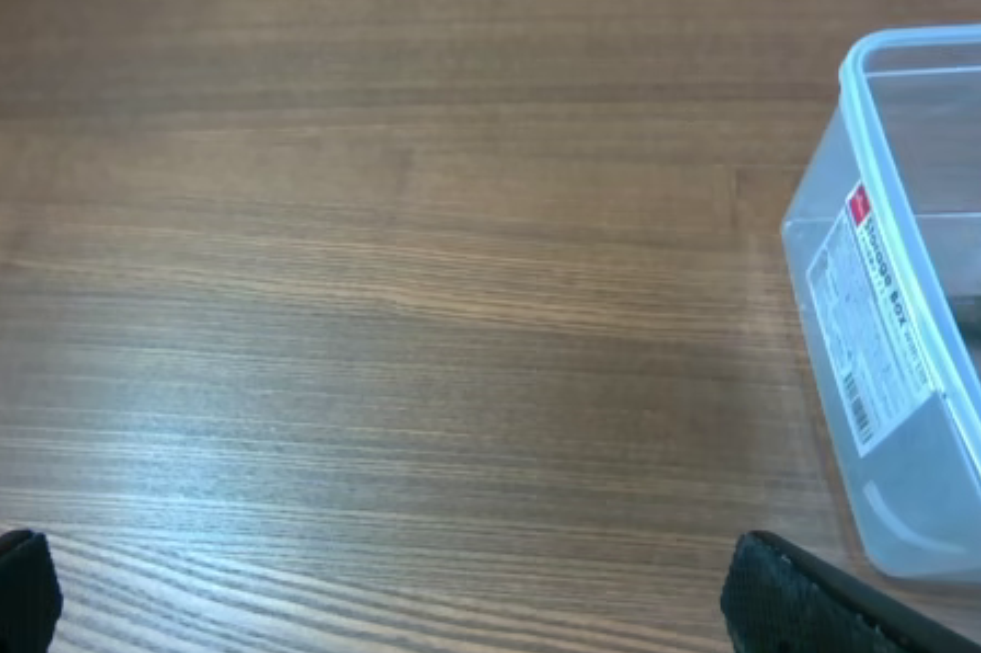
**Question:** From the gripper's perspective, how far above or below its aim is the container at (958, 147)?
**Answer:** 7 millimetres up.

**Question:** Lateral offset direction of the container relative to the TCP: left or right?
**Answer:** Right.

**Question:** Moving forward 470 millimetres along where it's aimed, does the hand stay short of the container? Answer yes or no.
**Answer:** No.

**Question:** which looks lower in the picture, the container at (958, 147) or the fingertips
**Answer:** The fingertips.

